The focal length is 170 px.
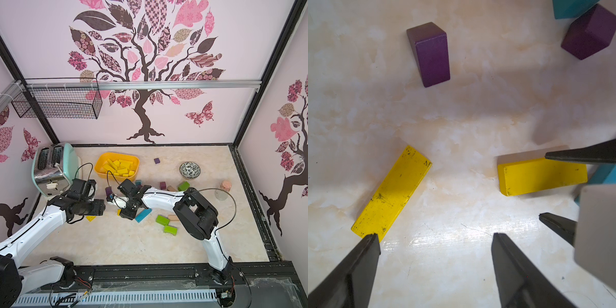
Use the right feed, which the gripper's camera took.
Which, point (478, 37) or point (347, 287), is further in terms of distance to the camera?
point (478, 37)

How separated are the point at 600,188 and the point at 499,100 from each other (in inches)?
5.46

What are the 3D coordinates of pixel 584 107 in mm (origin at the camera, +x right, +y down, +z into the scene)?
(136, -51, 221)

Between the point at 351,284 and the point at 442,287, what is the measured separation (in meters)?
0.149

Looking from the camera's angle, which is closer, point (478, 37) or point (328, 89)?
point (328, 89)

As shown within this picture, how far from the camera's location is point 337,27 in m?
0.145

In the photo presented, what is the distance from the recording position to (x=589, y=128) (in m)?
0.224

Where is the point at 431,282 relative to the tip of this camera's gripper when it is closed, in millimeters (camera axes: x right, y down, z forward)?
(-17, 79, 85)

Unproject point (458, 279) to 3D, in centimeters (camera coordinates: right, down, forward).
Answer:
(-0.5, 12.4, 18.9)

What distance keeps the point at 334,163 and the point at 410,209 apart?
8.6cm

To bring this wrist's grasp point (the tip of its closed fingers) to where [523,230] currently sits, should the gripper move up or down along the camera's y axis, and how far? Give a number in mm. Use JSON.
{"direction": "down", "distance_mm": 31}

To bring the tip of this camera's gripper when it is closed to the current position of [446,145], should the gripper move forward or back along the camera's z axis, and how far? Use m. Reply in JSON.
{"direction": "forward", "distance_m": 0.084}

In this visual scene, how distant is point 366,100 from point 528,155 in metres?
0.179

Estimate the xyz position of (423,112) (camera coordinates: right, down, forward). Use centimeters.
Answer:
(-4.0, -4.0, 17.1)

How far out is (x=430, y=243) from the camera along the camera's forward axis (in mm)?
179

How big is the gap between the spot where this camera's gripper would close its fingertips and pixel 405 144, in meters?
0.101

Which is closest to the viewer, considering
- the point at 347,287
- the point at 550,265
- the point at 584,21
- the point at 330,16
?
the point at 347,287

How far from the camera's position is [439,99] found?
0.175 metres

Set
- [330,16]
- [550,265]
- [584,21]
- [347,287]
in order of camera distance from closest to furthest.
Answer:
[347,287] → [330,16] → [584,21] → [550,265]

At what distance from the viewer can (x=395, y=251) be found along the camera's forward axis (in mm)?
170

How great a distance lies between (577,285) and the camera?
0.745 ft

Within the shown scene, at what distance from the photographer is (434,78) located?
0.167m

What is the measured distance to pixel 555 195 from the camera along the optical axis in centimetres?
21.5

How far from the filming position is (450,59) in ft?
0.579

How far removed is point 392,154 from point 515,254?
0.428 feet

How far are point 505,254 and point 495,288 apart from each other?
0.149 m
